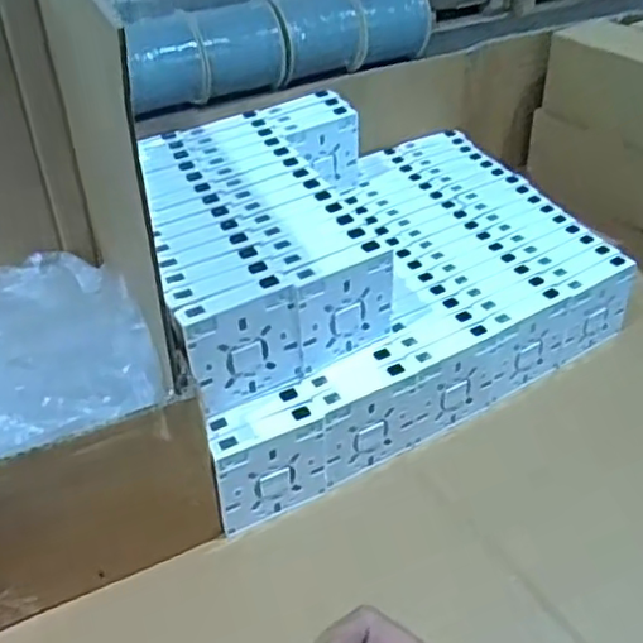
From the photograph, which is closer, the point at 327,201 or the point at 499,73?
the point at 327,201

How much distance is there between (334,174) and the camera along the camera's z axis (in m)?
0.798

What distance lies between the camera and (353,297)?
0.590m

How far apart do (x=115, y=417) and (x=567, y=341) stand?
42.8cm

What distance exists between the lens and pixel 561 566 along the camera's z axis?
63.1cm

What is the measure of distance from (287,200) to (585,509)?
0.351m

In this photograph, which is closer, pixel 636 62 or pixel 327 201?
pixel 327 201

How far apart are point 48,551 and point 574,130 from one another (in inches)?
29.27

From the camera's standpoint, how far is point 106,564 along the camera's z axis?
1.852ft

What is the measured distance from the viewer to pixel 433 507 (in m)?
0.598

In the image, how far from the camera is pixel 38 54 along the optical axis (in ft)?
2.091

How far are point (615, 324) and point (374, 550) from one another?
338 mm

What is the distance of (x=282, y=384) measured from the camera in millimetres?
594

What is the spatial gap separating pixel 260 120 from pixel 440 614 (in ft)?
1.580

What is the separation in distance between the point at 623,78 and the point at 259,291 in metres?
0.543

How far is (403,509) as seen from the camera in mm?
598

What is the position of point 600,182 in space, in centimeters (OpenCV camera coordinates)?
(33.9, -16.9, 92.7)

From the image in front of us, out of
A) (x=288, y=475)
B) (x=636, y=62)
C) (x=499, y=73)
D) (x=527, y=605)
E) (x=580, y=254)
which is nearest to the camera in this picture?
(x=527, y=605)

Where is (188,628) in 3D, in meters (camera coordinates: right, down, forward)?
(-0.091, 0.211, 0.539)

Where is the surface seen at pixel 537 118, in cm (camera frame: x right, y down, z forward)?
(27.4, -25.8, 96.8)

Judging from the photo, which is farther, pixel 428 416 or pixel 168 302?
pixel 428 416

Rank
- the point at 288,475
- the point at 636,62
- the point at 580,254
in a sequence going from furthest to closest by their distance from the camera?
the point at 636,62 → the point at 580,254 → the point at 288,475

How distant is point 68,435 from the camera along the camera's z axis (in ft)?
1.549
